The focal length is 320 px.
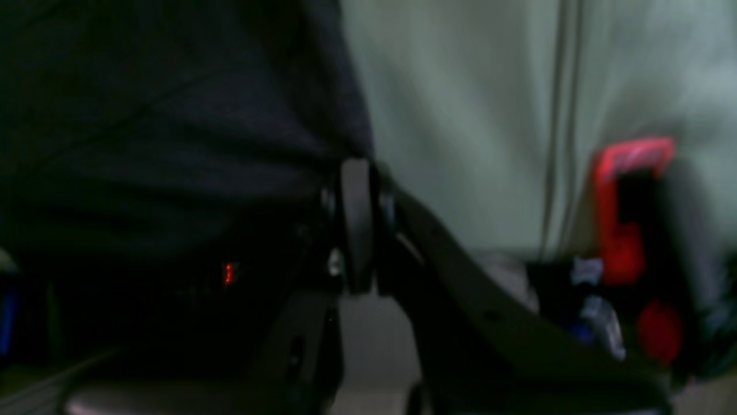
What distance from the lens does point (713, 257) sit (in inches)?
4.76

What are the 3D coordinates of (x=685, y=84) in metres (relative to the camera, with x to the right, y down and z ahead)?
(0.148, -0.058, 0.145)

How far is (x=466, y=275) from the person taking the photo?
6.8 cm

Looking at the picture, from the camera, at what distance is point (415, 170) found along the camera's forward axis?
0.158 m

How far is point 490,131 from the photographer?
15.4 centimetres

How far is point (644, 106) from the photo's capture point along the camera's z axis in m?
0.147

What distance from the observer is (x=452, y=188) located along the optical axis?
15.7 cm

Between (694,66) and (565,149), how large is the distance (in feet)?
0.226

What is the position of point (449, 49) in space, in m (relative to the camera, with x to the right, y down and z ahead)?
(0.039, -0.077, 0.153)

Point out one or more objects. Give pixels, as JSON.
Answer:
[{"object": "dark fabric", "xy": [174, 116]}]

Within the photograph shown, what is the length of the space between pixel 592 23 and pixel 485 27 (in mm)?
49

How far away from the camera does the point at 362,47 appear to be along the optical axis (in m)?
0.156

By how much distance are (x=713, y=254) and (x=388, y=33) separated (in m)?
0.166

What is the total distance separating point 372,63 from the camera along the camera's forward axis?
6.16 inches

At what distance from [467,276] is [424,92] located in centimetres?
11.4
